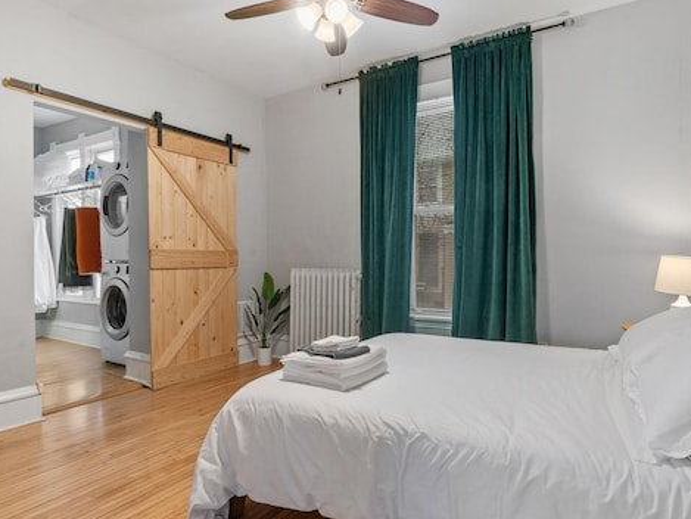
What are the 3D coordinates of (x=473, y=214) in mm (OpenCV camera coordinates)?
(988, -343, 3279)

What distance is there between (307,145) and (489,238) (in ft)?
6.89

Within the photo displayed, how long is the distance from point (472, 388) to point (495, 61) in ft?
8.73

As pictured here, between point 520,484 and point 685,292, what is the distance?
5.99 feet

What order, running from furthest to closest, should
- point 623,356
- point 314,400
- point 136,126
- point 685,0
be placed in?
point 136,126
point 685,0
point 623,356
point 314,400

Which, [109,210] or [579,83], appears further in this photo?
[109,210]

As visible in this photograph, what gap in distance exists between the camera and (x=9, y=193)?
9.41 ft

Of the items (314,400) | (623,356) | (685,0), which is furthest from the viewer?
(685,0)

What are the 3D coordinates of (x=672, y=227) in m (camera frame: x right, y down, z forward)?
(2.10, -0.20, 2.67)

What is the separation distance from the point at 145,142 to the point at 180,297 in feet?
4.26

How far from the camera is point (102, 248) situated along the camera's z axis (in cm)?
458

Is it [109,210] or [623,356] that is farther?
[109,210]

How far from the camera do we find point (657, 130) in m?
2.73

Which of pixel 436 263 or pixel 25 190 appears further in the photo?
pixel 436 263

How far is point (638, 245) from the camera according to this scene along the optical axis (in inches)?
109

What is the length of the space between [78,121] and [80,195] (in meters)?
0.94

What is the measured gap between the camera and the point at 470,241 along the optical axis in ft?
10.7

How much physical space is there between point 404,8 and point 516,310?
2.07m

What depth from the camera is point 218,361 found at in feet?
13.4

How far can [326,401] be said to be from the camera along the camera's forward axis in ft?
4.83

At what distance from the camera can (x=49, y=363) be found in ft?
14.7

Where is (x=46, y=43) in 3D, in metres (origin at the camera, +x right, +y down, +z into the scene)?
(-1.99, -1.44, 3.05)

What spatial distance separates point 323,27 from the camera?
240cm
